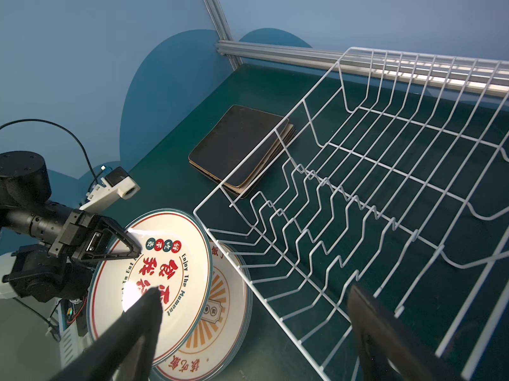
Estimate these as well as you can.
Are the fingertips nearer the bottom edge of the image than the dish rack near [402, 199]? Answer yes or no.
Yes
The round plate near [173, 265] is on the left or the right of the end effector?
left
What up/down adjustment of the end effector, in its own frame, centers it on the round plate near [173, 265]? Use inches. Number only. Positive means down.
6.3
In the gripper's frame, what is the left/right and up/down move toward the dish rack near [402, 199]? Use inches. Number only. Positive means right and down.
(9.5, 3.6)
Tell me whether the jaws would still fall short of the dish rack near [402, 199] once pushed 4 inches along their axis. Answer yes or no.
Yes
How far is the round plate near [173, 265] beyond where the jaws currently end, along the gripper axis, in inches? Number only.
6.5
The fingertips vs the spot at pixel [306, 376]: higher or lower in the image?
Higher
